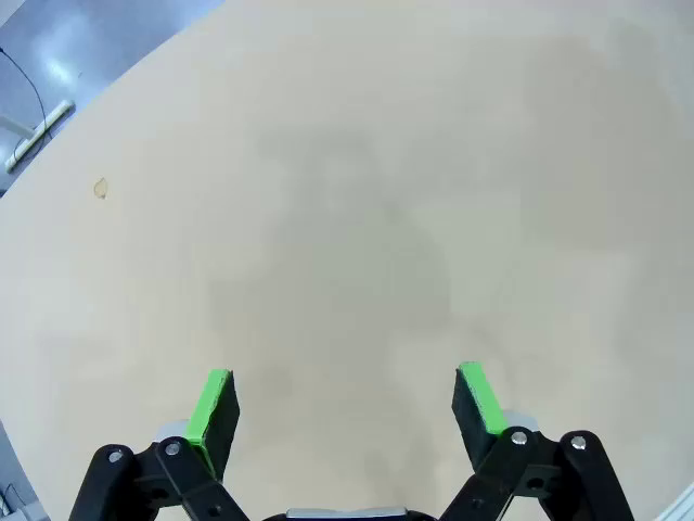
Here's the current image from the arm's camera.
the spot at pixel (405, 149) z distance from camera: 263 mm
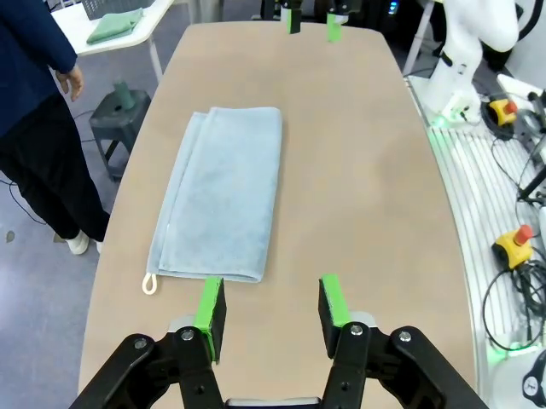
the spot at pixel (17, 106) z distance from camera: 559 mm
